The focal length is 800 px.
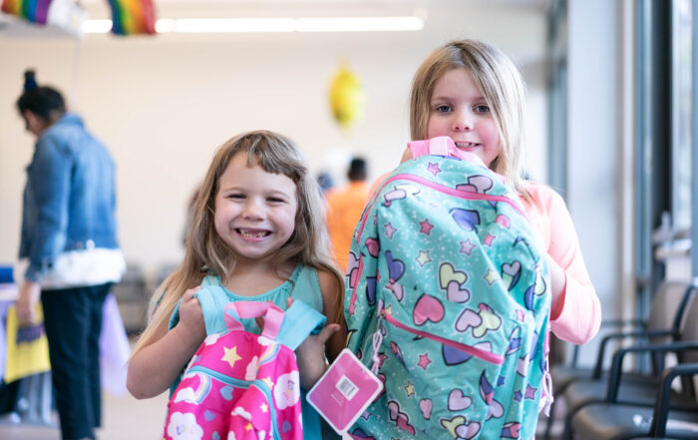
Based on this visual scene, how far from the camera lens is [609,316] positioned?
4.80m

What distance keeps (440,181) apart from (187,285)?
51 cm

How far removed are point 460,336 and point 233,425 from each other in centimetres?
36

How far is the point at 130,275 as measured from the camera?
27.5 feet

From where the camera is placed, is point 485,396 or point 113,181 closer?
point 485,396

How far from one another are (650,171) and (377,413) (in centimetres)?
349

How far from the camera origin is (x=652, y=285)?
13.9 ft

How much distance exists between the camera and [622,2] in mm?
4793

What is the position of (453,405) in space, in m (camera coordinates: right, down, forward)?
(0.14, 0.25, 1.09)

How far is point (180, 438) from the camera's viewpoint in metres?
1.17

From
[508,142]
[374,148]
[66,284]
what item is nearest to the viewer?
[508,142]

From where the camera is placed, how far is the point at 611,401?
268 centimetres

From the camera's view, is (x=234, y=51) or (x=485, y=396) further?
(x=234, y=51)

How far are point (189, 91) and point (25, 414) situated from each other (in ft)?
16.7

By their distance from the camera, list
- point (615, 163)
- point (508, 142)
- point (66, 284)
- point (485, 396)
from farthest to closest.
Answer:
point (615, 163)
point (66, 284)
point (508, 142)
point (485, 396)

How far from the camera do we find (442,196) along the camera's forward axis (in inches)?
46.5

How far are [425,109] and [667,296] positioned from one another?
228 centimetres

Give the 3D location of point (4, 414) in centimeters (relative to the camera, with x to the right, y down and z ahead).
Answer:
(-182, 103, 422)

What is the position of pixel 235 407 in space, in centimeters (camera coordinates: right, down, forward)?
(-17, 28, 118)

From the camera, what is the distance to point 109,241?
135 inches

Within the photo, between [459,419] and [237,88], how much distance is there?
793cm

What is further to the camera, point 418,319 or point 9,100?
point 9,100

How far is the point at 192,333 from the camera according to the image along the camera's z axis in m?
1.30
